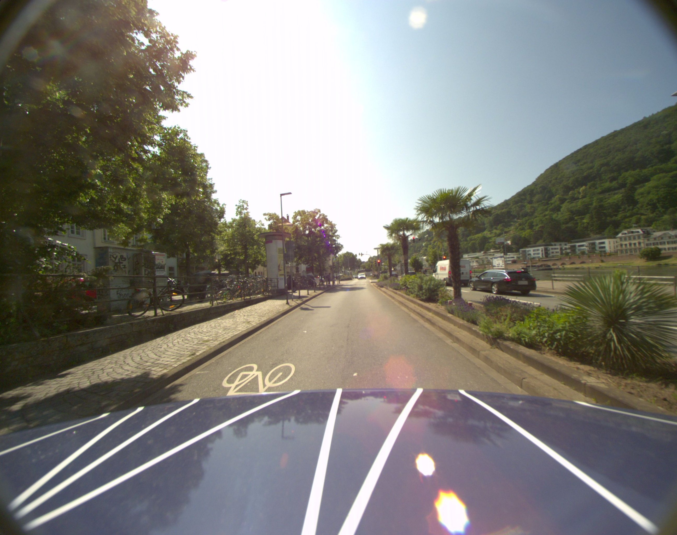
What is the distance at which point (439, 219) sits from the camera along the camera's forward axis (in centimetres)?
784

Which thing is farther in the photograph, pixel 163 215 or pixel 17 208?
pixel 163 215

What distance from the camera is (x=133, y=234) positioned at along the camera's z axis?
14.5m

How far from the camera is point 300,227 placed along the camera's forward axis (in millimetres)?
24965

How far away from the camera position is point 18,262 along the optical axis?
432 cm

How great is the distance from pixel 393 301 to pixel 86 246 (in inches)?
1010

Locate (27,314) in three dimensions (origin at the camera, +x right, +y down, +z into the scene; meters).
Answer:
(-5.18, 0.74, 3.95)

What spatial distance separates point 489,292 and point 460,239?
869 cm

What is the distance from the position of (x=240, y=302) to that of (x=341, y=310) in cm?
500

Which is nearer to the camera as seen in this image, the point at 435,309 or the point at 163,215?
the point at 435,309

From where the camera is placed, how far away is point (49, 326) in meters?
4.24

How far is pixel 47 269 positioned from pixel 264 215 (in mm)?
28719

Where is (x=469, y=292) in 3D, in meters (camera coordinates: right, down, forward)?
(9.47, 1.66, 17.38)

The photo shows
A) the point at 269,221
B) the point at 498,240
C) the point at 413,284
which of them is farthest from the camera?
the point at 269,221

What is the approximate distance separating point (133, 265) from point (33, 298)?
4645mm

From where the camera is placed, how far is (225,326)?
24.1 feet

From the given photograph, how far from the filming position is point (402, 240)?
14258mm

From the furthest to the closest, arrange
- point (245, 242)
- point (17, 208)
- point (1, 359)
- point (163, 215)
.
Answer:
point (245, 242) → point (163, 215) → point (17, 208) → point (1, 359)

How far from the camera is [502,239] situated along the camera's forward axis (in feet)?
78.7

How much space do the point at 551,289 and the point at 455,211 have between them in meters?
14.0

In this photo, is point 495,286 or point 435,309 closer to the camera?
point 435,309

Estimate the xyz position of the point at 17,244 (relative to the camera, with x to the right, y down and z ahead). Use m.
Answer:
(-5.33, -0.42, 3.94)

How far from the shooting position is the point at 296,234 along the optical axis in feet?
83.2
